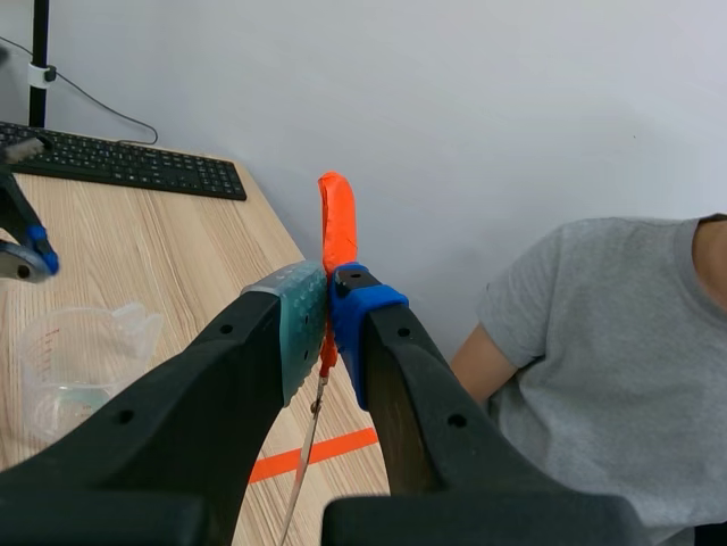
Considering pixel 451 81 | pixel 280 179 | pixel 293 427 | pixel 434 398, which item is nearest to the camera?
pixel 434 398

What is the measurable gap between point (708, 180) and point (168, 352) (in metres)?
0.940

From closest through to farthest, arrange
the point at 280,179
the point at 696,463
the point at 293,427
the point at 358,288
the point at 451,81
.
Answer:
the point at 358,288
the point at 293,427
the point at 696,463
the point at 451,81
the point at 280,179

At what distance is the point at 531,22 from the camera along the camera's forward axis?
74.0 cm

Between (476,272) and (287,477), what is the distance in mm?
653

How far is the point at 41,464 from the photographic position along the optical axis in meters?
0.055

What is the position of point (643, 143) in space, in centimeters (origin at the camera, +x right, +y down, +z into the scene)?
(49.6, -23.0, 79.8)

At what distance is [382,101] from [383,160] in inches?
4.42

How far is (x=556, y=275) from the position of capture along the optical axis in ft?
2.118

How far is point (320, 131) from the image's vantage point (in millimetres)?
881

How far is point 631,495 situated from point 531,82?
0.671 m

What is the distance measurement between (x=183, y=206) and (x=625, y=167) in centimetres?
79.1

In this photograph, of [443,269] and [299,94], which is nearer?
[299,94]

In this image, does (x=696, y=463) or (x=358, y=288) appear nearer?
(x=358, y=288)

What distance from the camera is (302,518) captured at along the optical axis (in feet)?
1.332

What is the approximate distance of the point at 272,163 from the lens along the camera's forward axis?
3.039 ft

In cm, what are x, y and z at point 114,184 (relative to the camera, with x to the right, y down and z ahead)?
(-39.9, -13.4, 68.8)

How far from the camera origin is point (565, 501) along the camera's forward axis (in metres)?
0.043

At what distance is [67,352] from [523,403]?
0.629 meters

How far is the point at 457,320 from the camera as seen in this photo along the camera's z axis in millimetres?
1034

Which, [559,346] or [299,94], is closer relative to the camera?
[559,346]

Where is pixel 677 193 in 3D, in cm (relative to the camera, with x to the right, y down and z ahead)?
(58.0, -14.4, 82.9)

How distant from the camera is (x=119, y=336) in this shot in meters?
0.403
